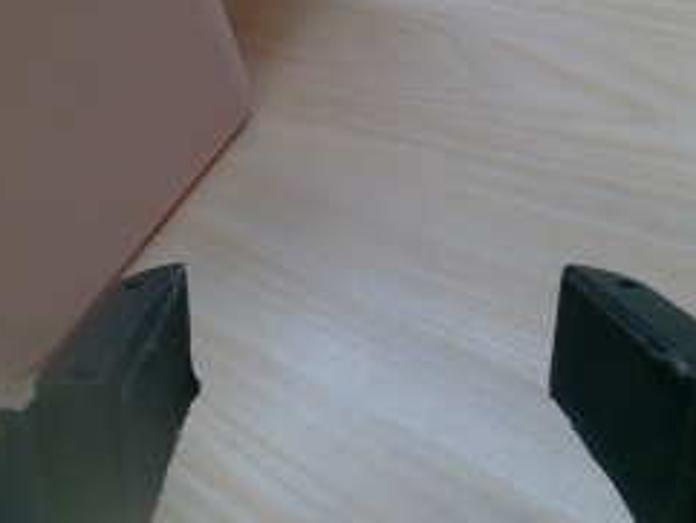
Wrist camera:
Input: Length of the straight line joining the surface at (134, 325) and the surface at (21, 154)? Give it in cm.
Output: around 11.9 cm
Input: Estimate depth: the surface at (134, 325). Give it in cm.
Output: around 8.1 cm
Input: The surface at (21, 154) — depth? Give it in cm.
Output: around 17.3 cm
Input: Please tell me the depth of the surface at (399, 382) as seen from the camera. Give it in cm.
Output: around 18.9 cm
Input: The surface at (267, 235) from the surface at (27, 362), distance? Give it in cm.
Output: around 9.2 cm
Input: What's the length of the vector from the surface at (157, 169) to the surface at (399, 382)? Give it in cm.
Output: around 11.4 cm
Input: What is the depth value of the surface at (157, 169)? Give it in cm.
Output: around 22.3 cm
Input: depth of the surface at (267, 235)
Give it in cm.
Output: around 22.9 cm
